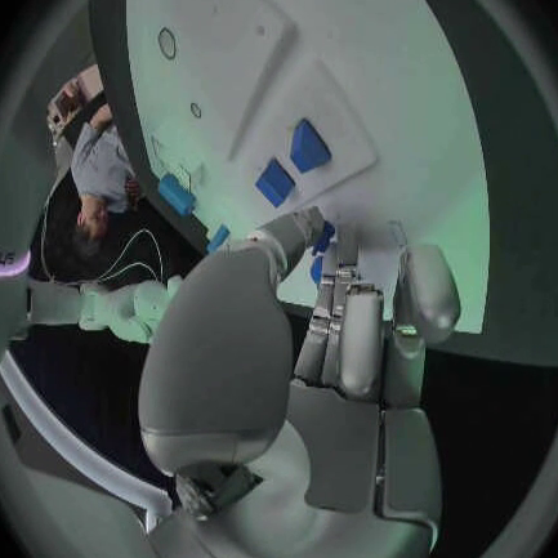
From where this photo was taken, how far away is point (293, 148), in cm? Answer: 8.2cm
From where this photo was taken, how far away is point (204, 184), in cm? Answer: 21.1cm
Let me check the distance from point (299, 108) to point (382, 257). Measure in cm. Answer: 10.6cm
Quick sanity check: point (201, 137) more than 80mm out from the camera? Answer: Yes
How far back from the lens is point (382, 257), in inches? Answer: 5.0in
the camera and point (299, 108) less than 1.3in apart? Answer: No
